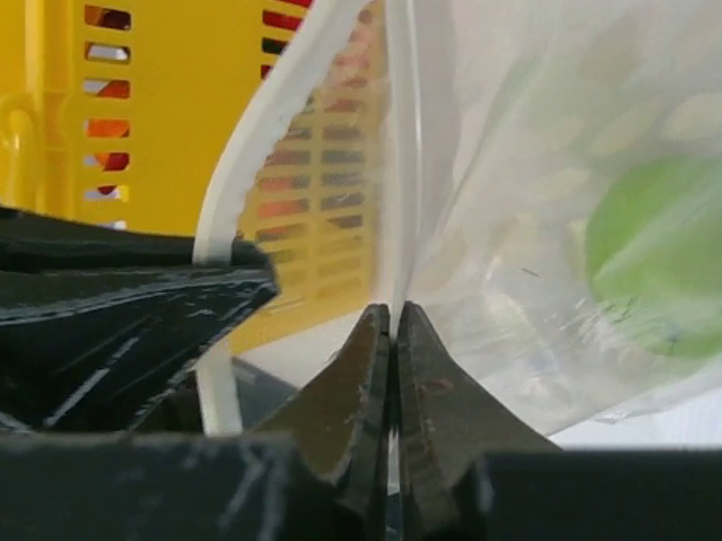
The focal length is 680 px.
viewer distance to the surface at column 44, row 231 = 20.3 cm
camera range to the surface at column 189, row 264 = 22.0 cm
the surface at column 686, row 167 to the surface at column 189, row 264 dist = 20.9 cm
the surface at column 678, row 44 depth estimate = 27.3 cm
